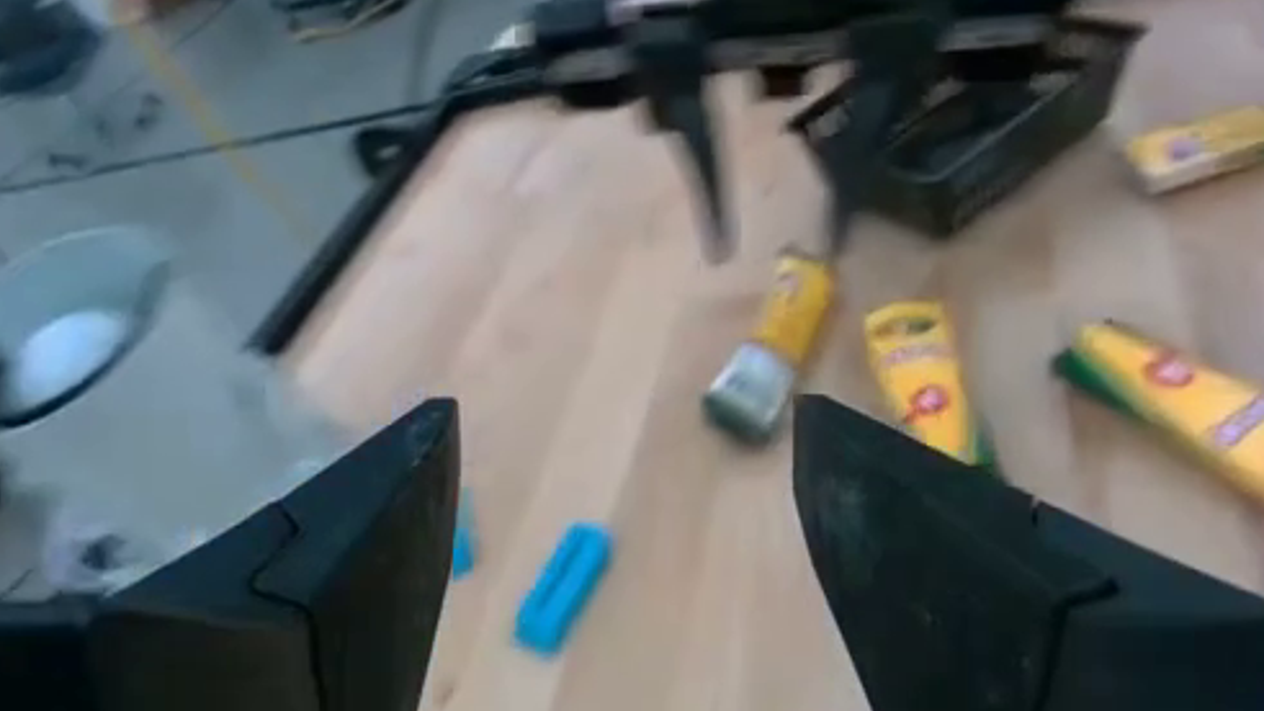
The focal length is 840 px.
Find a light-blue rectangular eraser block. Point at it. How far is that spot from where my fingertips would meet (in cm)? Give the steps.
Where the fingertips would meet: pixel (619, 426), depth ~ 11.0 cm
Light-blue rectangular eraser block: pixel (567, 586), depth ~ 35.2 cm
Forward = object depth - fingertip depth = 35.2 - 11.0 = 24.2 cm
Right of the fingertips ~ 0.1 cm
Down from the fingertips ~ 11.0 cm
Total distance = sqrt(forward**2 + right**2 + down**2) = sqrt(24.2**2 + 0.1**2 + 11.0**2) = 26.6 cm
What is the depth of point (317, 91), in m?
3.561
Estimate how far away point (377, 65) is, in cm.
349.7
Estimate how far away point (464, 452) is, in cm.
45.4
